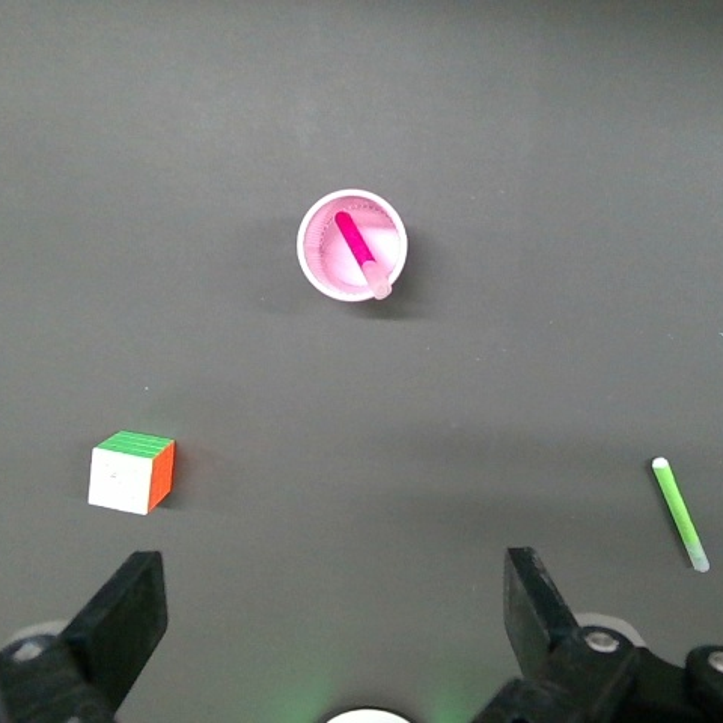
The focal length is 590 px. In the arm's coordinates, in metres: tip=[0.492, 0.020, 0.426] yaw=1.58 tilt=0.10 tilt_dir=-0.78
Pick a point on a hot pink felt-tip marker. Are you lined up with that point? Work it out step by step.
Hot pink felt-tip marker: at (377, 279)
Where the gripper would land: (393, 362)
Offset right in the picture ~ -0.008 m
Offset up in the picture ~ 0.084 m
Picture right, in the arm's axes = (cos(yaw), sin(yaw)) = (cos(1.58), sin(1.58)) = (-0.009, 1.000)
Picture up, in the arm's axes = (-sin(yaw), cos(yaw)) = (-1.000, -0.009)
Move = offset right * picture right + offset up * picture up = -0.008 * (-0.009, 1.000) + 0.084 * (-1.000, -0.009) = (-0.084, -0.009) m
Goal = tip + move = (0.492, 0.020) + (-0.084, -0.009) = (0.408, 0.011) m
Length of the move = sqrt((-0.084)**2 + (-0.009)**2) = 0.084 m
Lined up (within 0.02 m)? 0.084 >= 0.02, so no
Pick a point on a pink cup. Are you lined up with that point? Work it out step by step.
Pink cup: at (327, 259)
Where the gripper would land: (393, 362)
Offset right in the picture ~ -0.063 m
Offset up in the picture ~ 0.104 m
Picture right, in the arm's axes = (cos(yaw), sin(yaw)) = (cos(1.58), sin(1.58)) = (-0.009, 1.000)
Picture up, in the arm's axes = (-sin(yaw), cos(yaw)) = (-1.000, -0.009)
Move = offset right * picture right + offset up * picture up = -0.063 * (-0.009, 1.000) + 0.104 * (-1.000, -0.009) = (-0.103, -0.064) m
Goal = tip + move = (0.492, 0.020) + (-0.103, -0.064) = (0.389, -0.044) m
Length of the move = sqrt((-0.103)**2 + (-0.064)**2) = 0.121 m
Lined up (within 0.02 m)? 0.121 >= 0.02, so no
